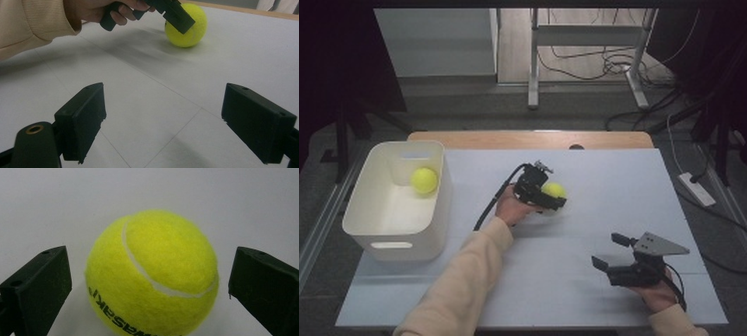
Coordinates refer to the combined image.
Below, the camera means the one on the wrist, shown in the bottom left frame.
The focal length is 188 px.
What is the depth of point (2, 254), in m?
0.122
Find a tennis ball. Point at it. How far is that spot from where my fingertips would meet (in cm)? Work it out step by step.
Where the fingertips would meet: pixel (146, 263), depth ≈ 10.8 cm
Tennis ball: pixel (151, 275), depth ≈ 6.8 cm
Ahead = object depth − fingertip depth = 6.8 − 10.8 = -4.0 cm
Right of the fingertips ≈ 0.0 cm
Down from the fingertips ≈ 0.6 cm
Distance = √(ahead² + right² + down²) = √((-4.0)² + 0.0² + 0.6²) = 4.0 cm
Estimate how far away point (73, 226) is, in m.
0.139
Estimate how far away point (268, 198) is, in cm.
19.4
